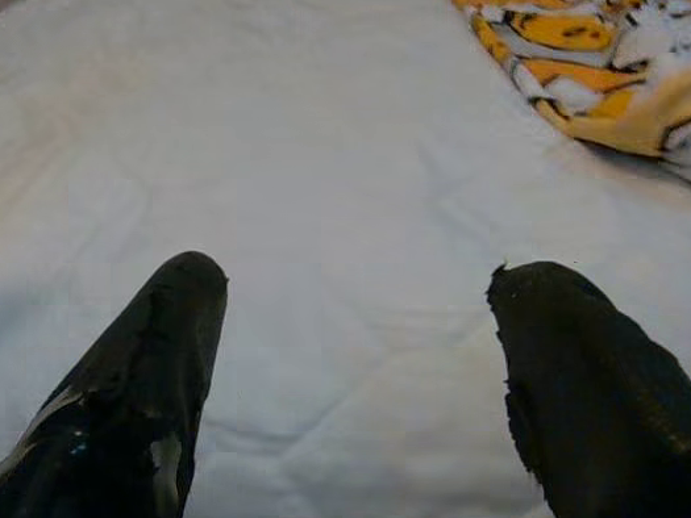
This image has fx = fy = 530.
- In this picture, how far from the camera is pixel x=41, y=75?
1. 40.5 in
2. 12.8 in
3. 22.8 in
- 3.
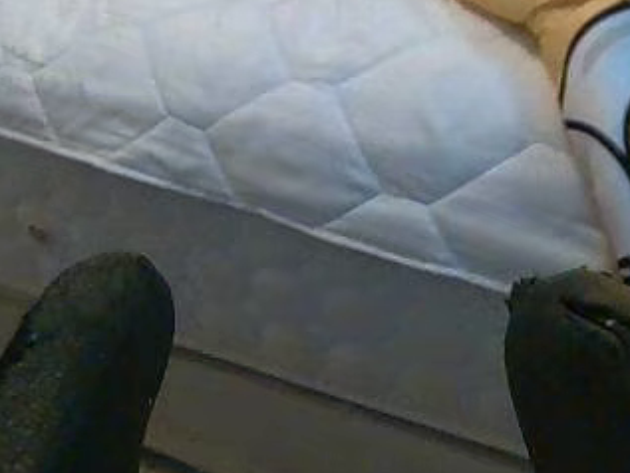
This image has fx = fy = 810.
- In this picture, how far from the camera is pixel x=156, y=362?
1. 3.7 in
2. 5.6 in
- 1.
